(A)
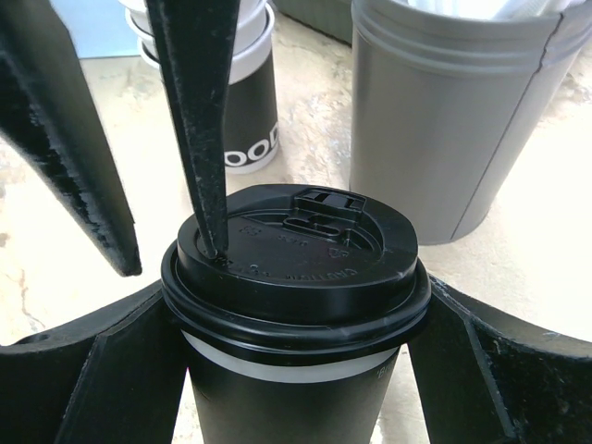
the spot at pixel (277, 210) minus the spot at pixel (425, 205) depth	-8.1 cm
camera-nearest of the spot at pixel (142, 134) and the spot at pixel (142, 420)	the spot at pixel (142, 420)
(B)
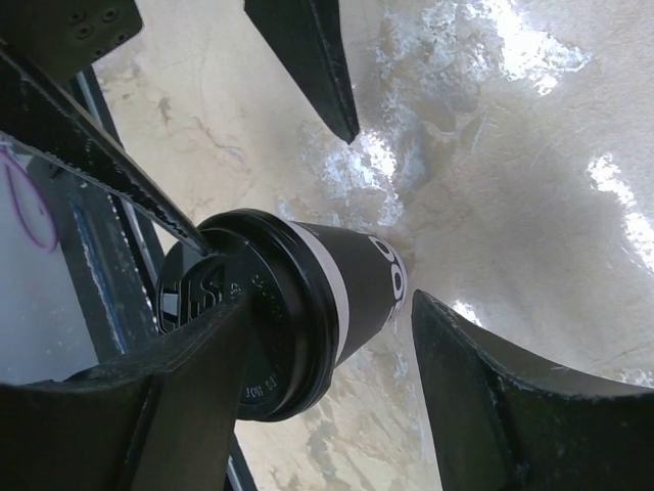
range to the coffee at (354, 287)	17.2 cm
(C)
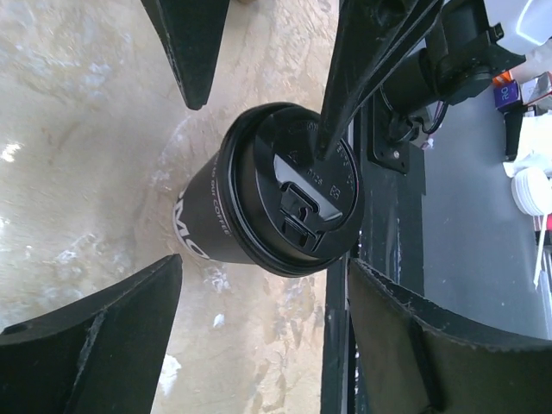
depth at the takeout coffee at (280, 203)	15.2 cm
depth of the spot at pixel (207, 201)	18.1 cm
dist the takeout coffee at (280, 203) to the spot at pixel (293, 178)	1.5 cm
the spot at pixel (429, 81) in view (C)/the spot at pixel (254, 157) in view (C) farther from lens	the spot at pixel (429, 81) in view (C)
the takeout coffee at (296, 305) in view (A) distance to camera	8.8 cm
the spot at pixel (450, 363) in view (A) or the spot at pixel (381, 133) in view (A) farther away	the spot at pixel (381, 133) in view (A)
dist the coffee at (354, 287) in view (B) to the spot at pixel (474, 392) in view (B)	9.1 cm
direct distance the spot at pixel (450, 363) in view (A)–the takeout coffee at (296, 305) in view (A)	4.6 cm
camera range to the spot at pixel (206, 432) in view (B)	9.8 cm
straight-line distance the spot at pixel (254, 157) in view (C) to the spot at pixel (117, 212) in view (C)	12.5 cm
